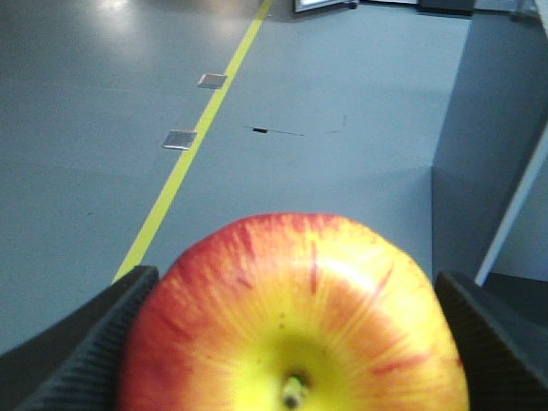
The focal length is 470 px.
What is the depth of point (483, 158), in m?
1.065
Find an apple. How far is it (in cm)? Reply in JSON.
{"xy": [293, 321], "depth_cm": 9.0}
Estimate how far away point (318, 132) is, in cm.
200.4
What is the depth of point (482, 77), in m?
1.160
